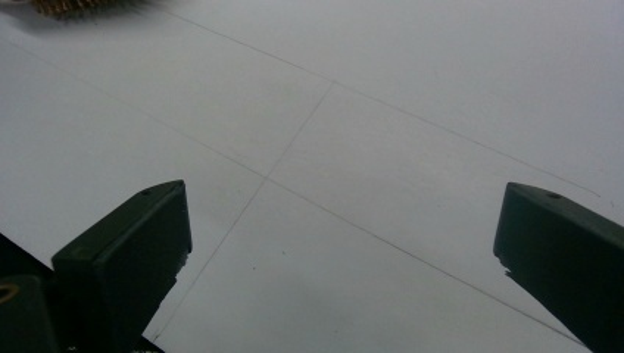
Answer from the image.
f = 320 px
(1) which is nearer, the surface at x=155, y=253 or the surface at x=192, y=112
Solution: Looks like the surface at x=155, y=253.
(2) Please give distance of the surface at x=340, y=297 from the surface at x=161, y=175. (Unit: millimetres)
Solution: It's about 136 mm.
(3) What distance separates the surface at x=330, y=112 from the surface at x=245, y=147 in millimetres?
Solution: Approximately 65 mm.
